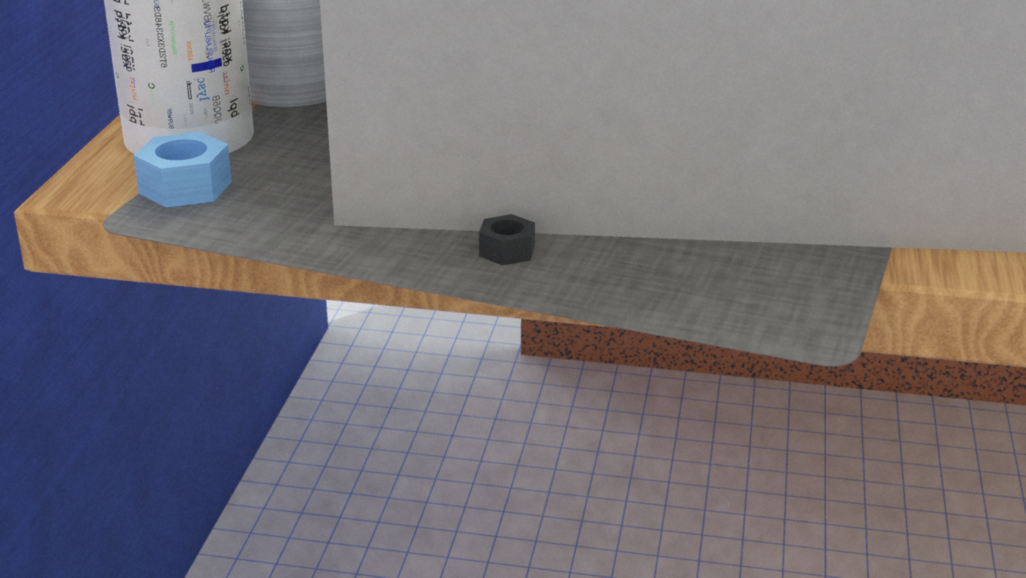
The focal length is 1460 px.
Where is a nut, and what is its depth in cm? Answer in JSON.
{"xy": [182, 169], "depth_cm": 56.8}
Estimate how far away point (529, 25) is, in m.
0.52
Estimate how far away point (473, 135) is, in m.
0.54
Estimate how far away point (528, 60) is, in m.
0.52
